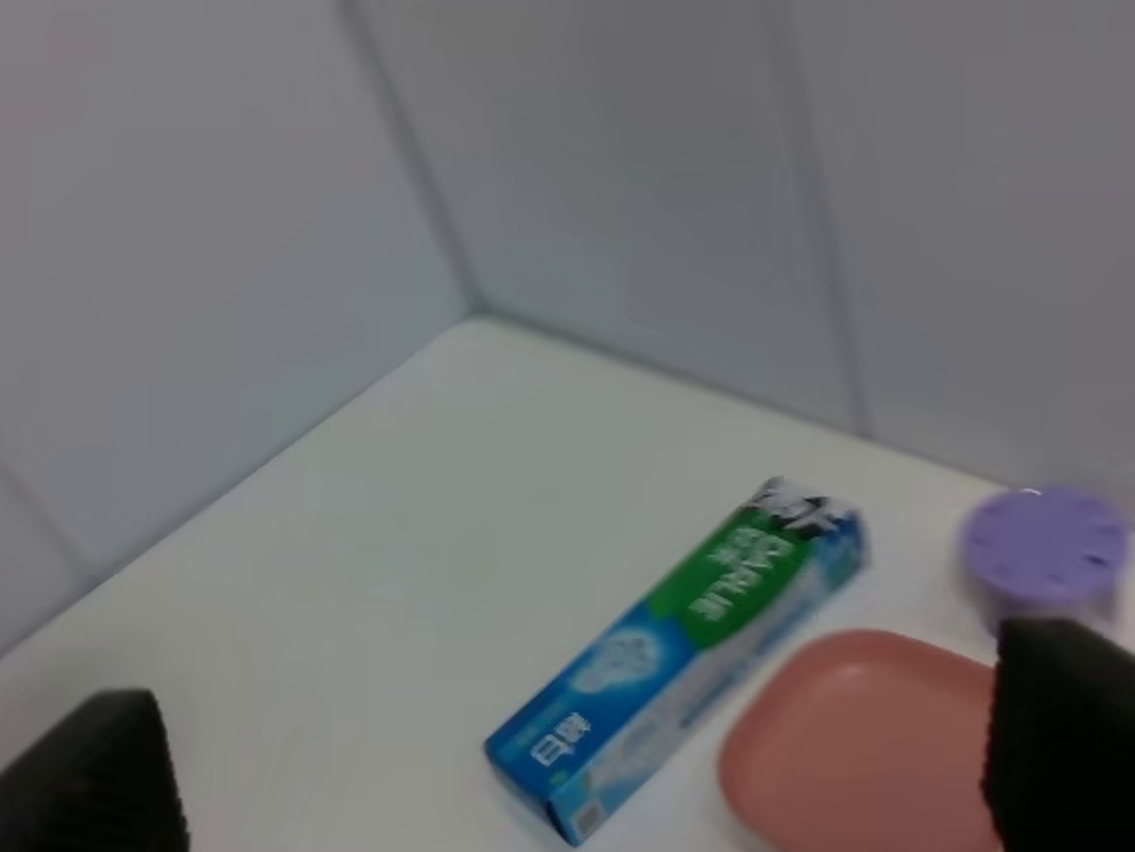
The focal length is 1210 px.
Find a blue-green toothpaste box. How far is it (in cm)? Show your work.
Pixel: (597, 733)
Edge pixels: (638, 601), (725, 692)
Size in pixels = √((725 − 638)² + (692 − 601)²) = 126 px
Physical size ≈ 6.5 cm
Depth = focal length × physical size / size in pixels = 1210 × 6.5 / 126 = 62.4 cm
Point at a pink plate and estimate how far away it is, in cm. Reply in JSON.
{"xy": [852, 759], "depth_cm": 58.2}
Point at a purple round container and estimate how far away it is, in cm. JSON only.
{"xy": [1044, 553], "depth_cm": 58.1}
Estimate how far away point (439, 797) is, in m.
0.641
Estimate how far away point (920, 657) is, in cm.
61.0
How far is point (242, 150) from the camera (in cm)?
86.2
